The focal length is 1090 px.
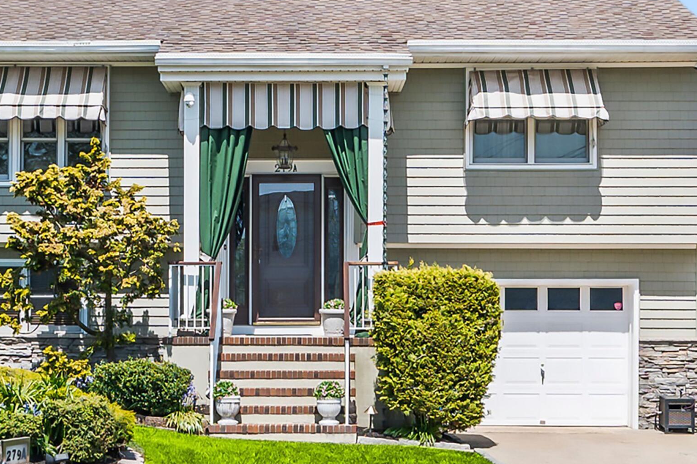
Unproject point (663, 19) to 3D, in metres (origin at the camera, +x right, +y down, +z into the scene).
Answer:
(4.70, -3.18, 16.61)

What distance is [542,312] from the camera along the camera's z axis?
16259 mm

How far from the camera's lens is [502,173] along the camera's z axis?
1588cm

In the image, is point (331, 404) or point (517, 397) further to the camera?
point (517, 397)

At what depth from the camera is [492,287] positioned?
13050 millimetres

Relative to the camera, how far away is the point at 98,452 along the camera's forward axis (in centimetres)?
987

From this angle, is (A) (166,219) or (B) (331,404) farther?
(A) (166,219)

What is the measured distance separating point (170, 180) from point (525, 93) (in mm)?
5214

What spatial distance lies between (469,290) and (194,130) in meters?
4.49

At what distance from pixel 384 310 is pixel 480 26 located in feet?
17.7

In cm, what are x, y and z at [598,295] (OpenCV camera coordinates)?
(367, 94, 1631)

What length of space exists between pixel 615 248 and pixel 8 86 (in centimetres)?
902

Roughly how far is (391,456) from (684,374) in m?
6.42

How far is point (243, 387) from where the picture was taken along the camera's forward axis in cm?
1389

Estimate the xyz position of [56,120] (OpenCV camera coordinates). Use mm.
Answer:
(-4263, -1624, 15628)

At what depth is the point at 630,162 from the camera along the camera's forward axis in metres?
16.0

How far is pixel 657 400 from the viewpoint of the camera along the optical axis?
16.1m

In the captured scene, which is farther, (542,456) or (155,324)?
(155,324)

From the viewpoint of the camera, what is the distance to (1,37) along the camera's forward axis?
15396 mm

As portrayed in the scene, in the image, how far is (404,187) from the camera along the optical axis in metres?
15.8

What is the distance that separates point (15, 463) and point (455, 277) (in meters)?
5.69
